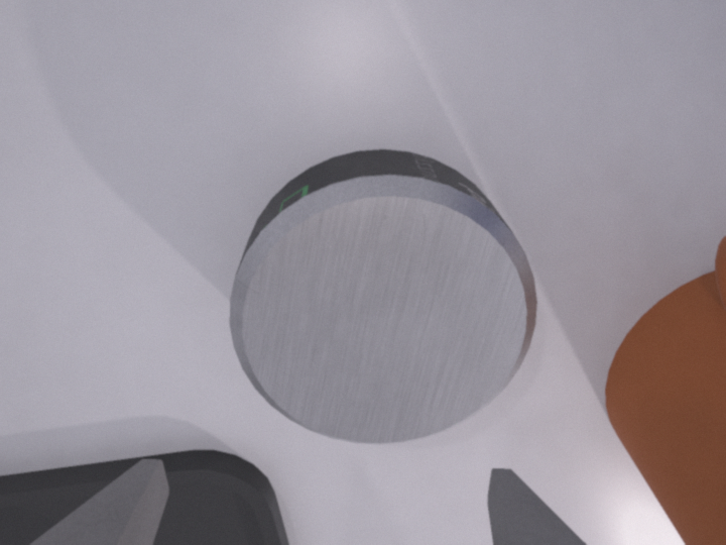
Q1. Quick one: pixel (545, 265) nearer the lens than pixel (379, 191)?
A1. no

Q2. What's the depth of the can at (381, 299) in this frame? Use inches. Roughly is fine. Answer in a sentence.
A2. It's about 6 inches away.

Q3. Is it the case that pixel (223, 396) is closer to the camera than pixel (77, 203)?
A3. no

